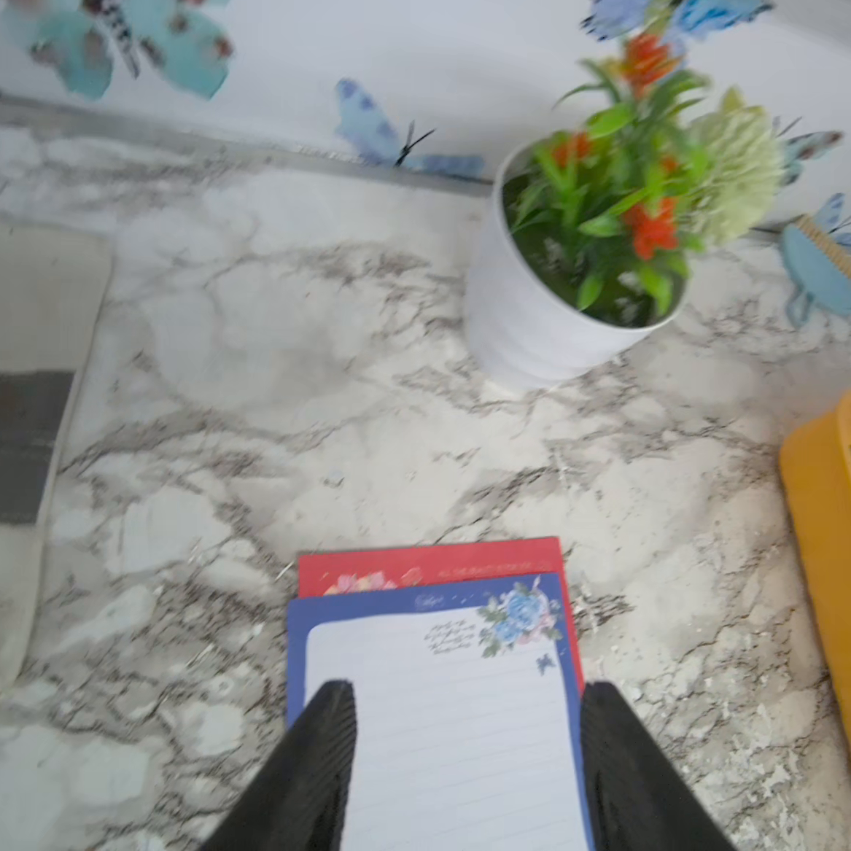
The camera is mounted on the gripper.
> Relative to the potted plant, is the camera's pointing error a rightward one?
No.
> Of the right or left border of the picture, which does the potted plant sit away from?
Left.
